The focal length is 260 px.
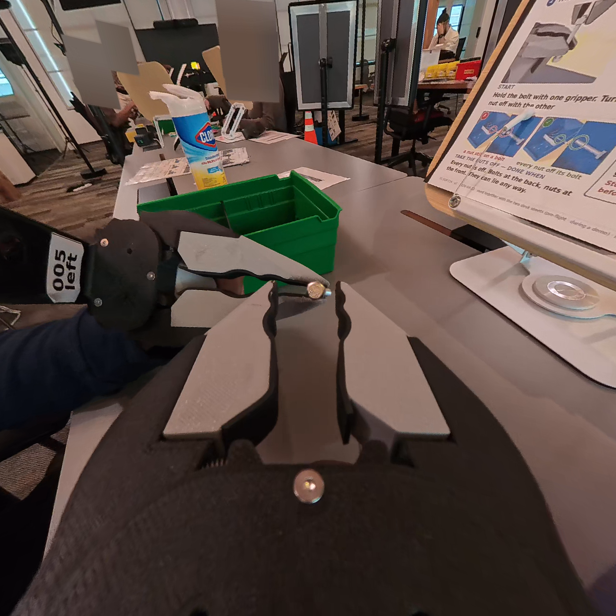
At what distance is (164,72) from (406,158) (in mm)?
2391

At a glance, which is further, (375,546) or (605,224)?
(605,224)

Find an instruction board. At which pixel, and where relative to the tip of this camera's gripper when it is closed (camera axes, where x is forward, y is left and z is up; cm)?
(533, 149), offset (8.4, -20.7, 13.1)

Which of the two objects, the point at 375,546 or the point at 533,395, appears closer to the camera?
the point at 375,546

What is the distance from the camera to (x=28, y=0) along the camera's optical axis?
4.192 m

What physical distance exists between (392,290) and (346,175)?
522 mm

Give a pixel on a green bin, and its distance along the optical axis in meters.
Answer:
(300, 246), 0.354 meters

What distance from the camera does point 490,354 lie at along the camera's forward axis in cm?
27.6

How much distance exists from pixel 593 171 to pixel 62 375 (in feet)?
1.653

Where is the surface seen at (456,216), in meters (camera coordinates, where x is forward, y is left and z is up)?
(0.293, -0.168, 0.104)

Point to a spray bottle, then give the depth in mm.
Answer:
[196,147], 621 mm

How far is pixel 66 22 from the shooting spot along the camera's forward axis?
4538 mm

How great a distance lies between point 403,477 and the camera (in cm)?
5.1

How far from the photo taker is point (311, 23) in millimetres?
958

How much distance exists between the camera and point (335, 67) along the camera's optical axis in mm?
1037

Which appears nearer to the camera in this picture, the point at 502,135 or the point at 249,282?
the point at 502,135

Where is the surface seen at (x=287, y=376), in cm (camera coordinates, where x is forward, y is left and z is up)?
(28.1, 2.2, -7.5)

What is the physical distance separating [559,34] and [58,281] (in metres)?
0.436

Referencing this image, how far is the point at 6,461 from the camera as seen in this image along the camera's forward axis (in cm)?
99.2

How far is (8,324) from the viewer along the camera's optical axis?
1.411 meters
